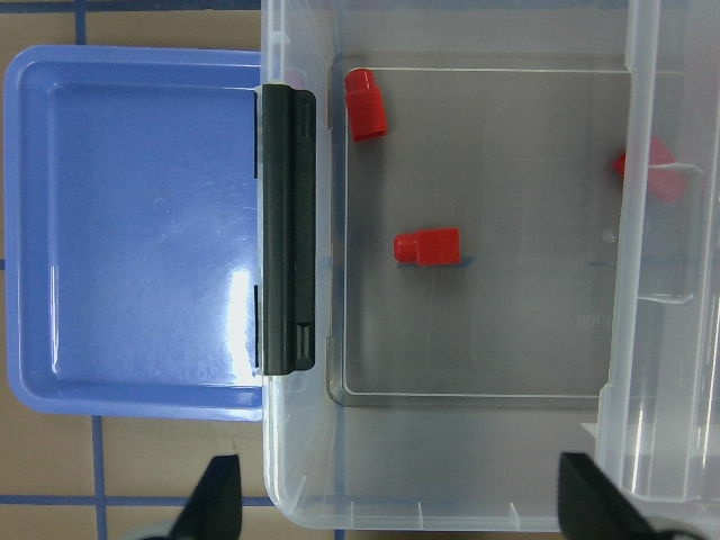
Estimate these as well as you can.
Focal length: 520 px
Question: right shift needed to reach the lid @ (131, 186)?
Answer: No.

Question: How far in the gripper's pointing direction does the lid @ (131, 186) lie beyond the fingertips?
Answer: 344mm.

